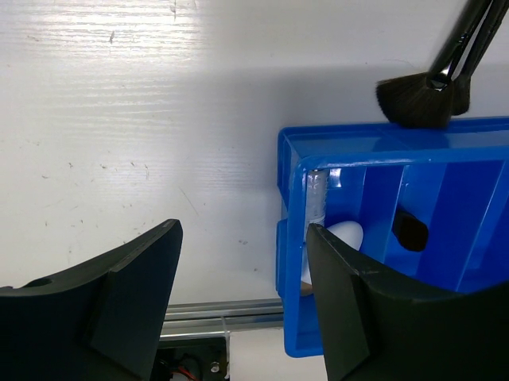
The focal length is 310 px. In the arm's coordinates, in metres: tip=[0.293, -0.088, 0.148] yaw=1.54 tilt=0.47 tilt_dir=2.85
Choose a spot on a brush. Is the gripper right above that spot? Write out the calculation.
Brush: at (416, 101)
Where the gripper would land: (228, 146)
Gap right in the picture ≈ 0.164 m
Gap up in the picture ≈ 0.039 m
Picture right, in the arm's axes = (cos(yaw), sin(yaw)) = (cos(1.54), sin(1.54)) = (0.031, 1.000)
Picture up, in the arm's axes = (-sin(yaw), cos(yaw)) = (-1.000, 0.031)
Move = gap right × picture right + gap up × picture up = 0.164 × (0.031, 1.000) + 0.039 × (-1.000, 0.031) = (-0.034, 0.165) m
New position = tip + move = (0.293, -0.088) + (-0.034, 0.165) = (0.259, 0.077) m
Distance to move = √((-0.034)² + 0.165²) = 0.168 m
Lined up (within 0.02 m)? 0.168 ≥ 0.02, so no
